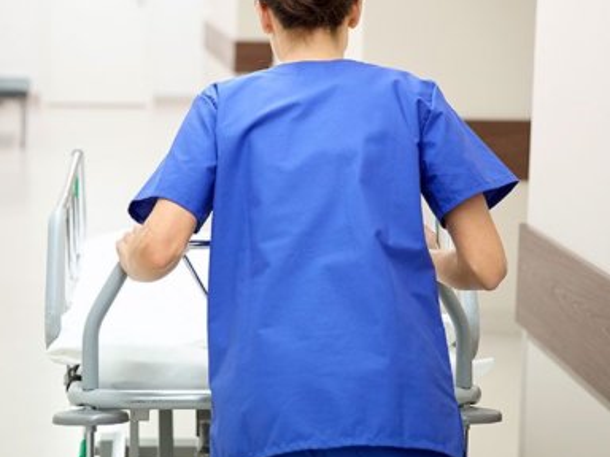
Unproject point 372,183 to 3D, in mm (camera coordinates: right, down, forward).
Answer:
(102, -69, 2363)

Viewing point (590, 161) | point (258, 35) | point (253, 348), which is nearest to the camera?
point (253, 348)

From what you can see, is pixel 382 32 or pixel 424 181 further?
pixel 382 32

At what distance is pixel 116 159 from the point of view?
1162cm

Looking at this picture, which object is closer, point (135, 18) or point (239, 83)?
point (239, 83)

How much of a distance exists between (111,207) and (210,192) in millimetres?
7209

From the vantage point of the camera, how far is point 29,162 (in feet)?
38.1

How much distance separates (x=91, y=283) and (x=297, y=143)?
123cm

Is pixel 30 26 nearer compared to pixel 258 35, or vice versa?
pixel 258 35

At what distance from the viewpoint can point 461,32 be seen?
681 centimetres

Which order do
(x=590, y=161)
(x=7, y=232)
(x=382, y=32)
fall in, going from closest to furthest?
(x=590, y=161) < (x=382, y=32) < (x=7, y=232)

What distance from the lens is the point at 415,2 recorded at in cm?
677

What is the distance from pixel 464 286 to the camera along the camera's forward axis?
2.52m

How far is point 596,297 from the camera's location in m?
3.35

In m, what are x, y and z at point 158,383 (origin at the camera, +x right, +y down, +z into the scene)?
(-0.28, 0.30, 2.98)

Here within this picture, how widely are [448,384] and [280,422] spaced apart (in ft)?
0.97

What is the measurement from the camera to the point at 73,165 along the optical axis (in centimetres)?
358

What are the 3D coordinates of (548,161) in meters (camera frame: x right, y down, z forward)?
(0.58, -0.16, 3.76)

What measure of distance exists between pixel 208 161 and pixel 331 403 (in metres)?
0.42

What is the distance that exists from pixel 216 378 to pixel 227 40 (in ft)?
35.8

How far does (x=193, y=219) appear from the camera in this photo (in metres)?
2.42

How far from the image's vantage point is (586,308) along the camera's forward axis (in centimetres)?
342

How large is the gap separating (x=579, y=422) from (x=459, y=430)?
1.18 meters
